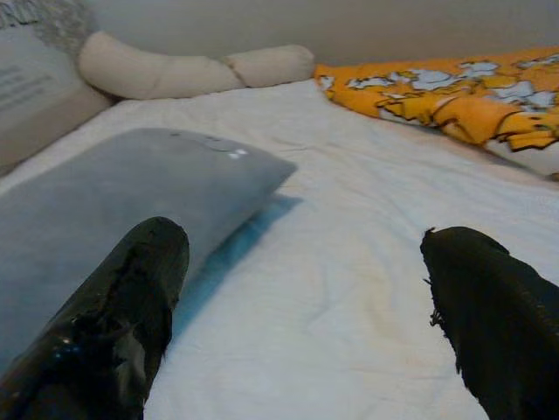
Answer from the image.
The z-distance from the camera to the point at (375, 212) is 19 inches.
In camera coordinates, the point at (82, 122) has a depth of 40 inches.
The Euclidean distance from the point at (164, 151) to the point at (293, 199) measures 8 inches.
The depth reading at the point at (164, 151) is 15 inches.
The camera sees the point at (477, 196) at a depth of 19 inches.
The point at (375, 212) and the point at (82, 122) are 35 inches apart.
